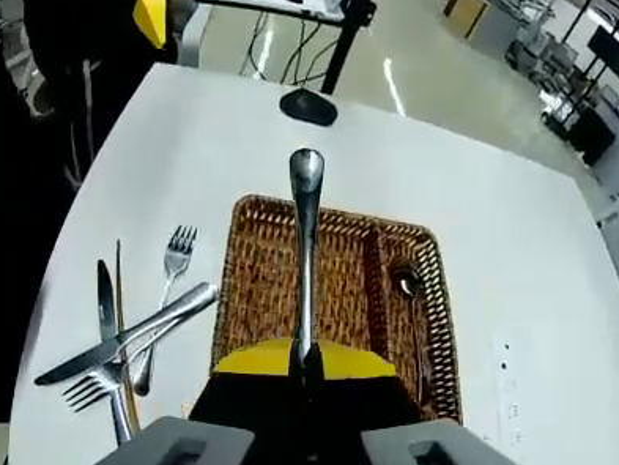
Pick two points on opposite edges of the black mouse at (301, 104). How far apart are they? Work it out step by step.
Real size: about 9.5 cm
Edge pixels: (283, 98), (335, 115)
Apparent size = sqrt((335 - 283)^2 + (115 - 98)^2) = 55 px
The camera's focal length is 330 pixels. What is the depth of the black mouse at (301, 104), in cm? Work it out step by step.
Depth = focal length * real size / apparent size = 330 * 9.5 / 55 = 57.0 cm
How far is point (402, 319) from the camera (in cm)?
37.2
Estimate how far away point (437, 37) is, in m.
3.704
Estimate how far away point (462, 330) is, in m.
0.389
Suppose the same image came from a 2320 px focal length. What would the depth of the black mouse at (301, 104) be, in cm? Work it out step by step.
Depth = focal length * real size / apparent size = 2320 * 9.5 / 55 = 400.7 cm
